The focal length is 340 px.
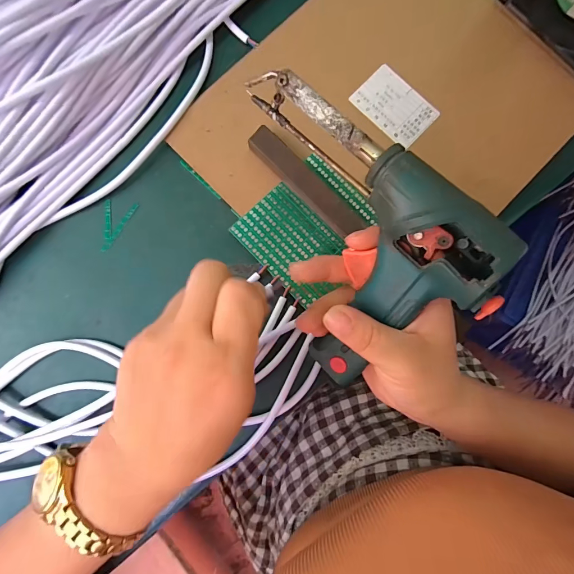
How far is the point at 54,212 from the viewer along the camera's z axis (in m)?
0.288

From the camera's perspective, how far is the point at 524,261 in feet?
2.642

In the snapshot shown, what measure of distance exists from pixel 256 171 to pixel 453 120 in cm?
18.4

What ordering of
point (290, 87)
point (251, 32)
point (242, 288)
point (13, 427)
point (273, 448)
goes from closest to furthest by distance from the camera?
point (242, 288)
point (290, 87)
point (13, 427)
point (251, 32)
point (273, 448)

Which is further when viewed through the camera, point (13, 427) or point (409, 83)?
point (409, 83)

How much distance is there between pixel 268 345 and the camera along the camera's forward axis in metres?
0.284

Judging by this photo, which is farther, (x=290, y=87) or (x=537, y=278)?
(x=537, y=278)

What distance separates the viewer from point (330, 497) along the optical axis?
12.51 inches

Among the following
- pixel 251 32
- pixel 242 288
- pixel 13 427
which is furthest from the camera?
pixel 251 32

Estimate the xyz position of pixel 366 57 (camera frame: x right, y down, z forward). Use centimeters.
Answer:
(7.4, -21.3, 32.0)

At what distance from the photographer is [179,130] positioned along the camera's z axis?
0.996ft

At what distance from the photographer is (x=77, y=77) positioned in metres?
0.278

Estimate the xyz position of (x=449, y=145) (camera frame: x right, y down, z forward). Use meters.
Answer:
(0.146, -0.127, 0.310)

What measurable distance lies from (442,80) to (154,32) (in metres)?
0.259

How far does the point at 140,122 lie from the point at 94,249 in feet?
0.395

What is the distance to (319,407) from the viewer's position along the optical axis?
0.374 meters

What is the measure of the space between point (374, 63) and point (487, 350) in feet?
2.344

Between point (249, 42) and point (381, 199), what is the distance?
0.232 metres

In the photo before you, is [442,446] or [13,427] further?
[442,446]

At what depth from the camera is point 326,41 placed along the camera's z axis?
31.9cm

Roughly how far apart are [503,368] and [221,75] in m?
0.821

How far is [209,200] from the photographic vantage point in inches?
11.98

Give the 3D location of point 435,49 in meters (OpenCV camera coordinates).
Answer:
(0.136, -0.218, 0.315)
